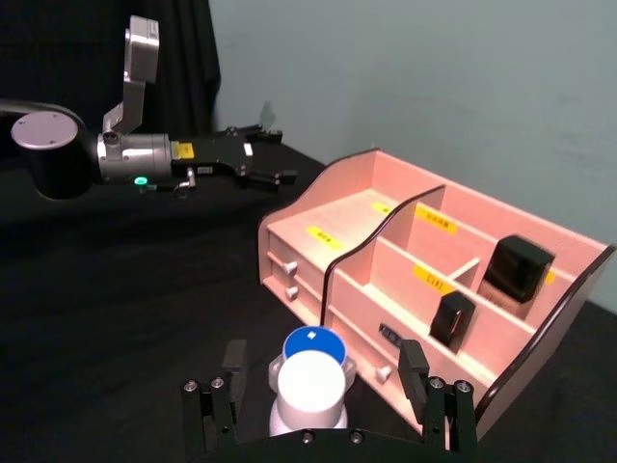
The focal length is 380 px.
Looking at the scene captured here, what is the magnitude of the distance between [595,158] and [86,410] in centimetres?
57.8

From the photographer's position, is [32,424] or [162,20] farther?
[162,20]

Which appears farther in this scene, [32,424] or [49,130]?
[49,130]

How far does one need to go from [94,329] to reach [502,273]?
1.306 ft

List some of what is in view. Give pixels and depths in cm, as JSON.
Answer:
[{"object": "cap", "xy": [310, 385], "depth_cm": 19.1}]

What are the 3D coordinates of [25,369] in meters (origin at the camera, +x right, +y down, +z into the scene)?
(-0.263, 0.130, 0.353)

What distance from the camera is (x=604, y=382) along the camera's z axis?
14.34 inches

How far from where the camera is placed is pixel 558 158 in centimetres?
45.6

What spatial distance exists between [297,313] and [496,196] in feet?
1.079

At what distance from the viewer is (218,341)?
15.41 inches

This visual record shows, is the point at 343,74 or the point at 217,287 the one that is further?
the point at 343,74

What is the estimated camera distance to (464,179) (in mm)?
563

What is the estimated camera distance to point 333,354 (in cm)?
32.2

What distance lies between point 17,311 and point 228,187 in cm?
36.4

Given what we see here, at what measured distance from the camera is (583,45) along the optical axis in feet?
1.323

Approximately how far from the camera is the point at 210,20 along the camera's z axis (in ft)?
3.151

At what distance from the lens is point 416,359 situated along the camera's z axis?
149 mm

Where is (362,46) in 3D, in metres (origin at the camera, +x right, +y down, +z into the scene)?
(0.095, -0.308, 0.628)
